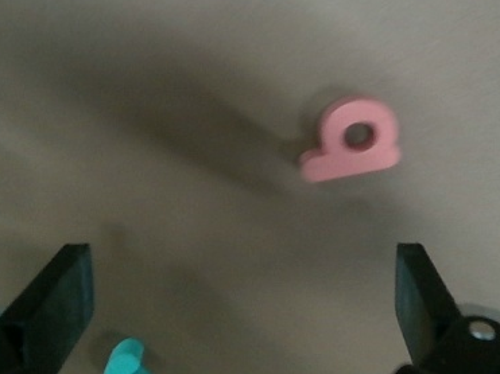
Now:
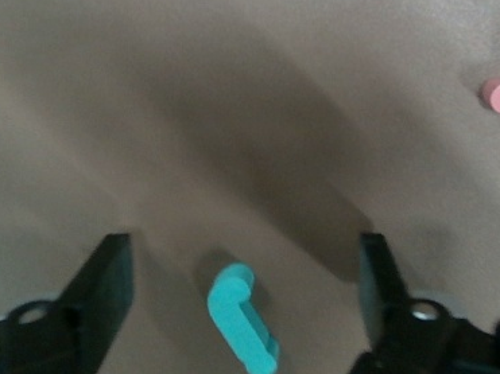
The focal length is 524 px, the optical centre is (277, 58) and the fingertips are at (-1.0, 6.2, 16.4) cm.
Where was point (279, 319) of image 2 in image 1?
out of view
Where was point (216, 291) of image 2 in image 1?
[110, 367]
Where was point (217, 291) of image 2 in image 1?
[111, 367]
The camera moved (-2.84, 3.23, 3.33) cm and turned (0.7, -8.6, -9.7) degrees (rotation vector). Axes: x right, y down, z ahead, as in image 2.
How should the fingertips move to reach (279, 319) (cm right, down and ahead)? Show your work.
Same point in image 1: out of view, so can't triangulate
Depth ~ 15.7 cm
Right of the camera = (x - centre x) * depth / focal length = (279 - 277) * 15.7 / 524 = 0.1 cm
Down from the camera = (y - centre y) * depth / focal length = (319 - 58) * 15.7 / 524 = 7.8 cm
From the fingertips = (right, down, depth) - fingertips = (0.1, 7.8, 15.7) - (-1.0, 6.2, 16.4) = (1.1, 1.6, -0.7) cm
Is that point where the fingertips would close? maybe
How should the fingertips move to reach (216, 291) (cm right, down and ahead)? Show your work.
Same point in image 1: (110, 367)
Lens distortion: small
With the camera's turn undone = (110, 367) rotated by (-0.7, 8.6, 9.7) degrees = (144, 337)
Shift in x = 144 - 216 = -72 px
Pixels from centre = 144 - 277 = -133 px
Depth = (focal length * move right - pixels from centre * move ahead) / shift = (524 * (-2.84) - (-133) * 3.33) / (-72) = (-1488.16 - (-442.89)) / (-72) = -1045.27 / (-72) = 14.5 cm
Right of the camera = (x - centre x) * depth / focal length = (216 - 277) * 14.5 / 524 = -1.7 cm
Down from the camera = (y - centre y) * depth / focal length = (291 - 58) * 14.5 / 524 = 6.4 cm
From the fingertips = (right, down, depth) - fingertips = (-1.7, 6.4, 14.5) - (-1.0, 6.2, 16.4) = (-0.7, 0.2, -1.9) cm
Is that point where the fingertips would close? yes
